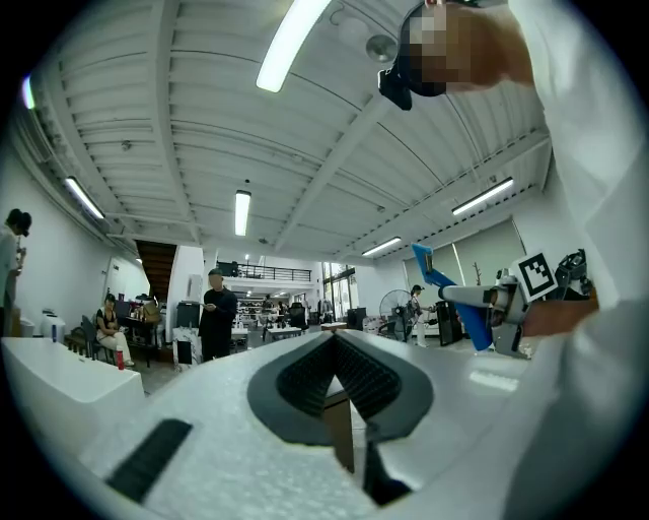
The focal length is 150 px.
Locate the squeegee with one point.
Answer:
[444,290]

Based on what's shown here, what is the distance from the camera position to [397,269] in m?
4.949

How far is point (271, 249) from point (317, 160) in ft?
9.258

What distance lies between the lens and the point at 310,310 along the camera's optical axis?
19.540 feet

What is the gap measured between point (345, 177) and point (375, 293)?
4.414m

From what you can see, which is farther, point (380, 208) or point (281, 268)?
point (281, 268)

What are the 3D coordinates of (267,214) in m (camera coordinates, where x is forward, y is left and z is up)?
(2.684, 1.116, 0.818)

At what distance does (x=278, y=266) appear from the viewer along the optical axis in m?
5.801

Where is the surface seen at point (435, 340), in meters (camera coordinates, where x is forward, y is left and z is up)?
(3.262, -2.851, -2.163)

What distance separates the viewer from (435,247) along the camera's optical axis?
392.2cm

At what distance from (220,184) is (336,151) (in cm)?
168.1

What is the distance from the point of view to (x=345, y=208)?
2.686m

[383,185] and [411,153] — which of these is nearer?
[411,153]

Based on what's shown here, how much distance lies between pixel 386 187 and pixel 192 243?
4.288 metres

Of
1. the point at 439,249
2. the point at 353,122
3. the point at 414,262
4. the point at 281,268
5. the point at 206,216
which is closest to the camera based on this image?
the point at 353,122

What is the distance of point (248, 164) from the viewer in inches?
63.53

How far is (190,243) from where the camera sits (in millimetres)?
2929

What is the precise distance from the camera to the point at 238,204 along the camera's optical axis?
184.0cm
